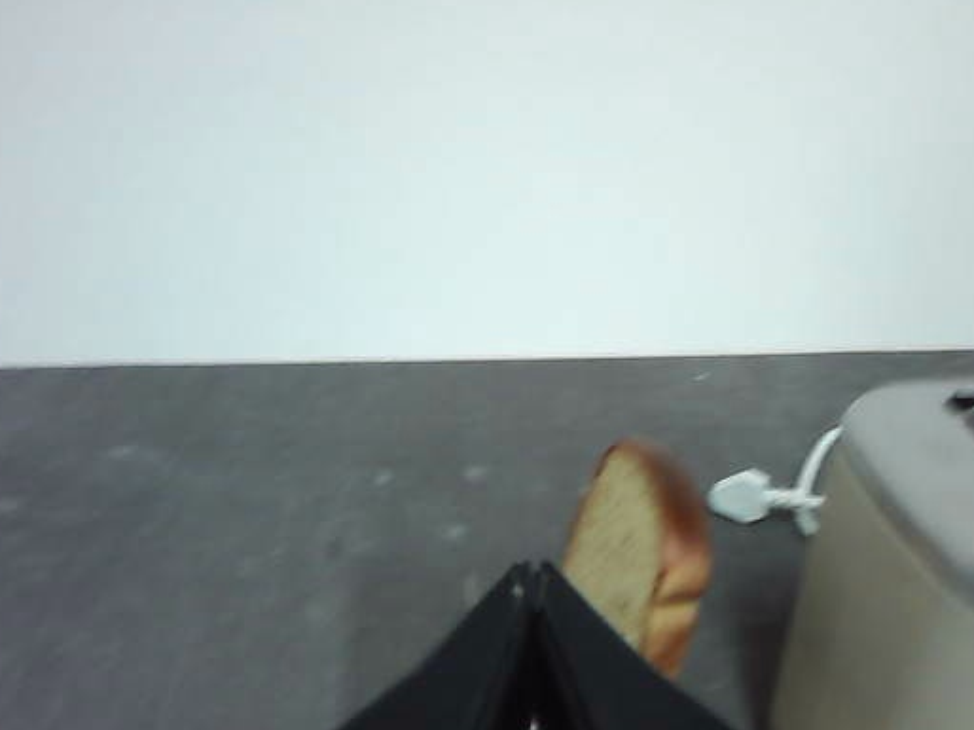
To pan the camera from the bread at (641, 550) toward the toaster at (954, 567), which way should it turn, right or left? Right.
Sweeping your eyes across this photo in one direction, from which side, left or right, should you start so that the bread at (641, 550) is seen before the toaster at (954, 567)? Left.
